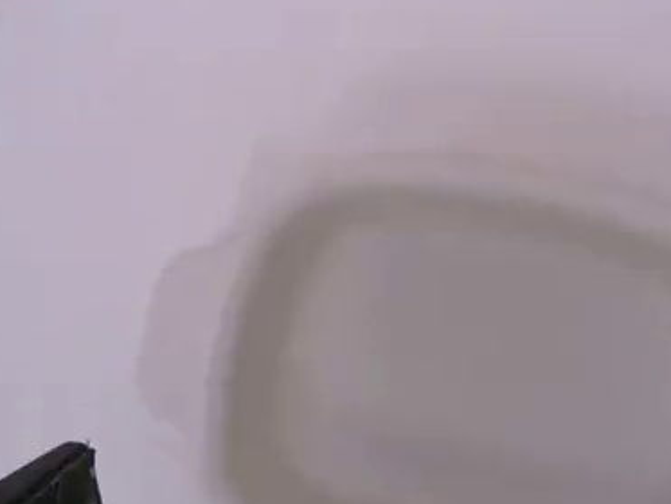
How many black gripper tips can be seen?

There is one black gripper tip in view.

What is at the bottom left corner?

Probably a black gripper tip

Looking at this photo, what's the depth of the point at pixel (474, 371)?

Depth: 26.8 centimetres.

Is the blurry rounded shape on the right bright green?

No, it's greyish.

